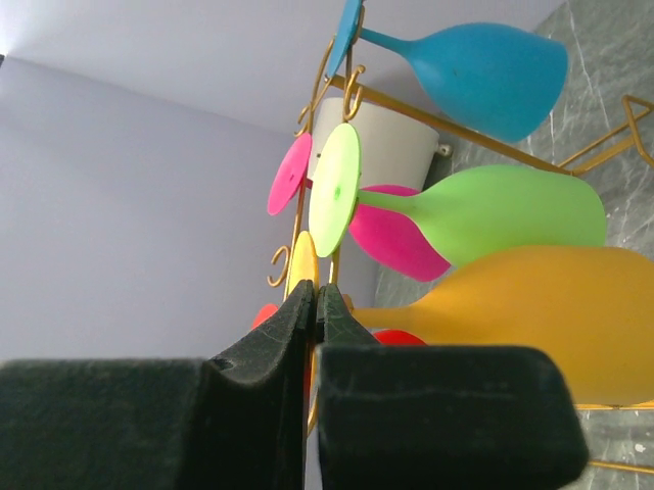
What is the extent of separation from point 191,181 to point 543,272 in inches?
32.84

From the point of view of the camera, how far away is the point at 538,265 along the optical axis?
0.19 meters

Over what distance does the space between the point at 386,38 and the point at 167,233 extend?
2.255ft

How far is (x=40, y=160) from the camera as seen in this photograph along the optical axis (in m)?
0.80

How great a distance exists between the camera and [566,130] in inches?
20.07

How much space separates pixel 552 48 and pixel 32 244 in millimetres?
892

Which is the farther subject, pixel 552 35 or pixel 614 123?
pixel 552 35

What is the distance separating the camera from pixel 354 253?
0.98m

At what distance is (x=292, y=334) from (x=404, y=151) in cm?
64.8

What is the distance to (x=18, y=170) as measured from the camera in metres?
0.78

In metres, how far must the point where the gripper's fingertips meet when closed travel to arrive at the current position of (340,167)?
0.10

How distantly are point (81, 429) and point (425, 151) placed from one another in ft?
2.44

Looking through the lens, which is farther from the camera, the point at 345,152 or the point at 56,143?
the point at 56,143

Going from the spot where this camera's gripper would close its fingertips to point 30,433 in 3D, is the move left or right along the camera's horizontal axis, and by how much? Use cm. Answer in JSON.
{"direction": "left", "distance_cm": 2.0}

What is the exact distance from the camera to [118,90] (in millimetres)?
884

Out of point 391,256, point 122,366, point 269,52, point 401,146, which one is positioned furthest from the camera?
point 269,52

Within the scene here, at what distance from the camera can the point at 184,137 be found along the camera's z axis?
2.989 ft

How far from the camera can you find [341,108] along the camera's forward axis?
695 mm

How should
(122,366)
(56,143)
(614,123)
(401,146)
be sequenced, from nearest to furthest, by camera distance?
1. (122,366)
2. (614,123)
3. (401,146)
4. (56,143)

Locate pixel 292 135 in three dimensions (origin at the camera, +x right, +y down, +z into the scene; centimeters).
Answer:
(-10.5, -26.7, 100.3)

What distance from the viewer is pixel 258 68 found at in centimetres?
79.0

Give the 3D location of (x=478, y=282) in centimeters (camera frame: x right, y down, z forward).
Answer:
(6.7, 1.9, 18.6)

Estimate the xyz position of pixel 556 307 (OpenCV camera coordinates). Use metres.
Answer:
(0.097, 0.029, 0.175)

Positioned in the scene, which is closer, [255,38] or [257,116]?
[255,38]

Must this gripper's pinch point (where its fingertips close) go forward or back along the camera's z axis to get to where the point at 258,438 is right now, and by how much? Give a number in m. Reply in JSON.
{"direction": "back", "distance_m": 0.099}

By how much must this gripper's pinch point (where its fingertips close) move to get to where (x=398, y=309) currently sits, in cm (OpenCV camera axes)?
(3.3, 1.5, 3.9)

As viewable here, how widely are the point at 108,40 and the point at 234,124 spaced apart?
0.30 m
